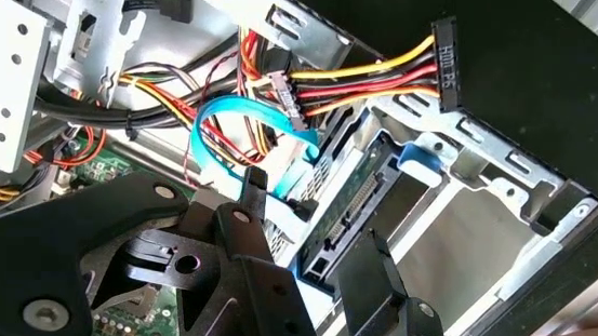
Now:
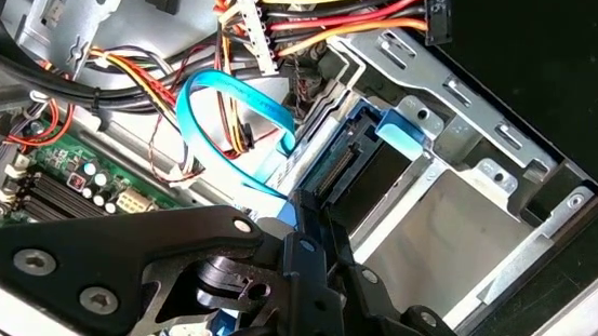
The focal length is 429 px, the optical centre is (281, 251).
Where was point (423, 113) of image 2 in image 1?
[439, 145]
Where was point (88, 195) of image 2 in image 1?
hidden
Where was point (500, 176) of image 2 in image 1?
[512, 191]
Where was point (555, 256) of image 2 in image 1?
[564, 259]
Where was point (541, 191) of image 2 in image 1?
[549, 206]
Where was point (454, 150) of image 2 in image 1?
[469, 169]
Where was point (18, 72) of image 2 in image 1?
[60, 113]
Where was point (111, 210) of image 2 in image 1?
hidden
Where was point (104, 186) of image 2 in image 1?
hidden
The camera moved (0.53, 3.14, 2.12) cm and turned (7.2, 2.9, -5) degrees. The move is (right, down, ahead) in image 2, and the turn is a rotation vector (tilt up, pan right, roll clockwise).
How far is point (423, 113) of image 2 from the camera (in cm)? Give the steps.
Same point in image 1: (439, 145)
Lens distortion: small
Without the rotation = (439, 145) rotated by (-7.2, -2.9, 5) degrees = (418, 215)
Disparity in y = 215 - 113 = 102 px
Pixels from centre = 215 - 251 = -36 px
Depth = (focal length * move down - pixels from centre * move ahead) / disparity = (429 * 3.14 - (-36) * 2.12) / 102 = (1347.06 - (-76.32)) / 102 = 1423.38 / 102 = 14.0 cm
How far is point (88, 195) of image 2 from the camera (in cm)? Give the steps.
Same point in image 1: hidden, so can't triangulate
Depth by eye ~ 29.3 cm
